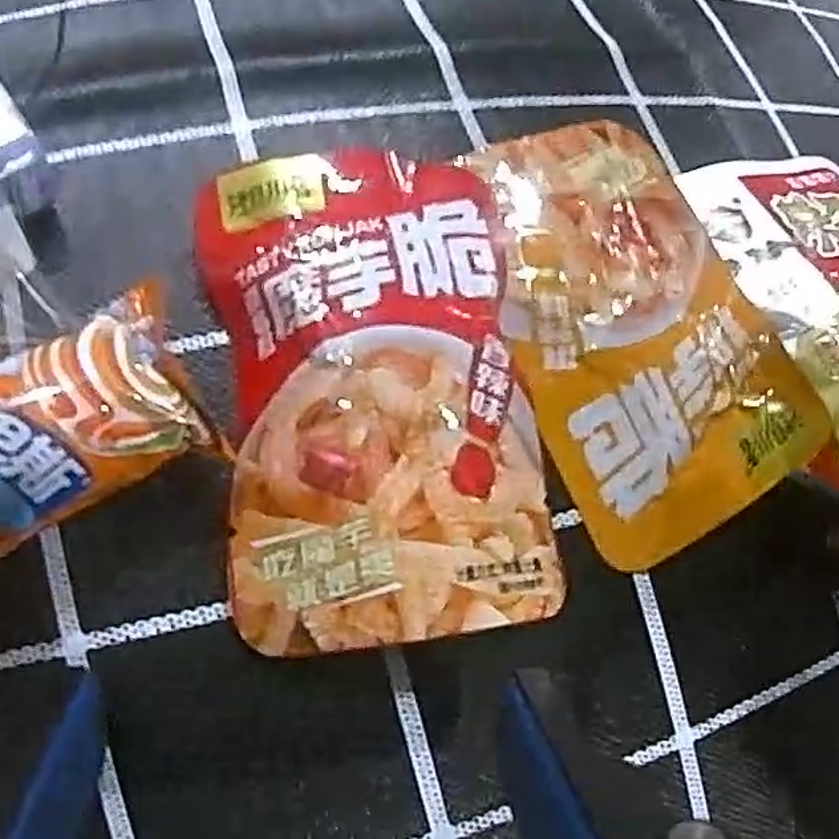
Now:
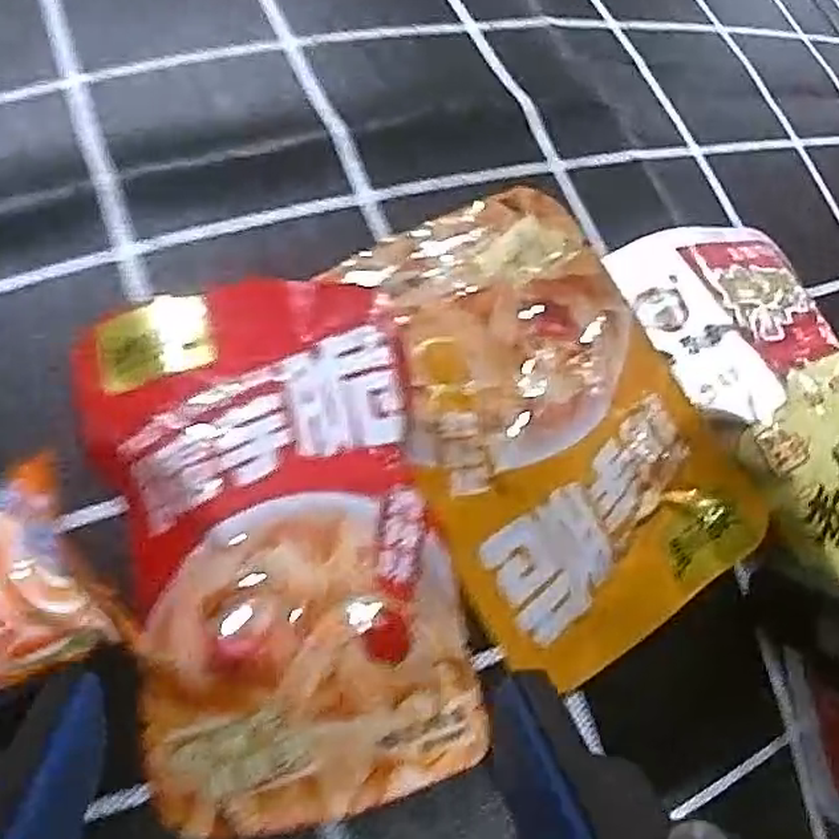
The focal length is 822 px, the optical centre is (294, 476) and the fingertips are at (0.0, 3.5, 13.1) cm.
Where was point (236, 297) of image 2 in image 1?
[348, 161]
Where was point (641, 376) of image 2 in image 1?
[714, 291]
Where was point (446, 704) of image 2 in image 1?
[525, 552]
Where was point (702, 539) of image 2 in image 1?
[770, 442]
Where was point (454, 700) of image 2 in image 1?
[533, 550]
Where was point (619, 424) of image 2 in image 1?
[695, 326]
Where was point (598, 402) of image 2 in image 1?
[675, 305]
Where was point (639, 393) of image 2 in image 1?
[712, 305]
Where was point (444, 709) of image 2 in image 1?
[522, 556]
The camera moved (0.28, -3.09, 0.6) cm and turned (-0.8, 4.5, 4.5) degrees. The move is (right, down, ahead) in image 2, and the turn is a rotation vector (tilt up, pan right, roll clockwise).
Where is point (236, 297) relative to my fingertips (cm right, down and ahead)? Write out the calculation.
In image 1: (348, 161)
Lens distortion: too large to triangulate
Depth by eye ≈ 14.4 cm
Right of the camera = (x - centre x) × depth / focal length = (236 - 294) × 14.4 / 822 = -1.0 cm
Down from the camera = (y - centre y) × depth / focal length = (297 - 476) × 14.4 / 822 = -3.1 cm
Offset = (right, down, depth) - fingertips = (-1.0, -3.1, 14.4) - (0.0, 3.5, 13.1) = (-1.0, -6.6, 1.3) cm
Between the fingers? no
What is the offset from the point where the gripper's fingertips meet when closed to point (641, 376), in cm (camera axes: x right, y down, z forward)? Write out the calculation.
In image 1: (714, 291)
Lens distortion: too large to triangulate
Depth by eye ≈ 15.9 cm
Right of the camera ≈ 7.2 cm
Down from the camera ≈ -2.1 cm
Offset = (right, down, depth) - fingertips = (7.2, -2.1, 15.9) - (0.0, 3.5, 13.1) = (7.2, -5.6, 2.8) cm
Between the fingers? no
